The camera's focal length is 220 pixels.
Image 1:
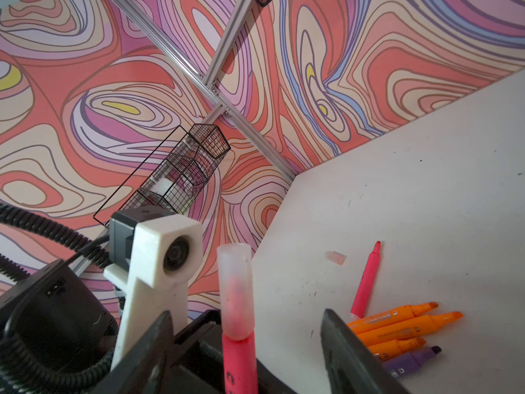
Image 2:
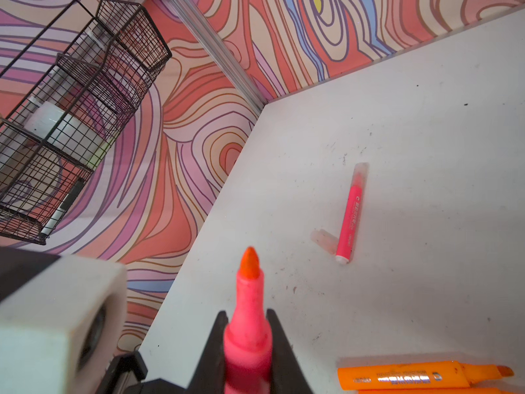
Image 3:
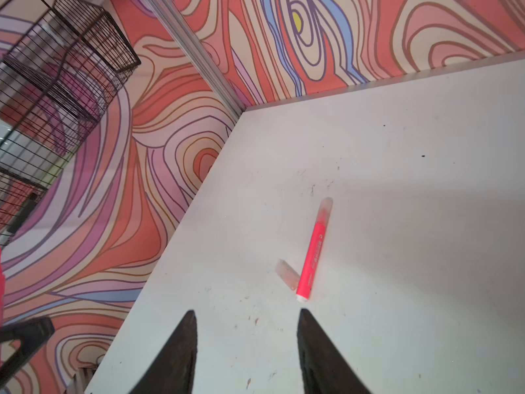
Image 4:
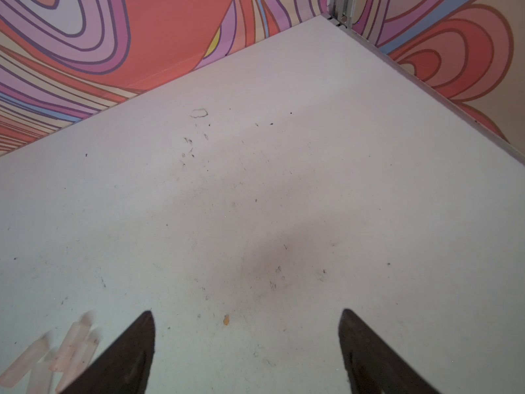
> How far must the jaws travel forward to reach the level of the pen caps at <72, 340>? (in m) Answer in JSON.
{"estimate_m": 0.073}
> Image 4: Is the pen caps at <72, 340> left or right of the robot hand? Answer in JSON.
{"estimate": "left"}
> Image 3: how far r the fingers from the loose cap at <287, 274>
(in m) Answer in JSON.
{"estimate_m": 0.220}
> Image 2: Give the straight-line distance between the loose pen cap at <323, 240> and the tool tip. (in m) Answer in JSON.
{"estimate_m": 0.226}
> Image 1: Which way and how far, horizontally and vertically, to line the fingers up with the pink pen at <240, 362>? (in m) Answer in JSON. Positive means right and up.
{"right_m": 0.000, "up_m": -0.014}
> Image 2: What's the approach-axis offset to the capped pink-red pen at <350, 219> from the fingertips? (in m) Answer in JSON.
{"estimate_m": 0.173}
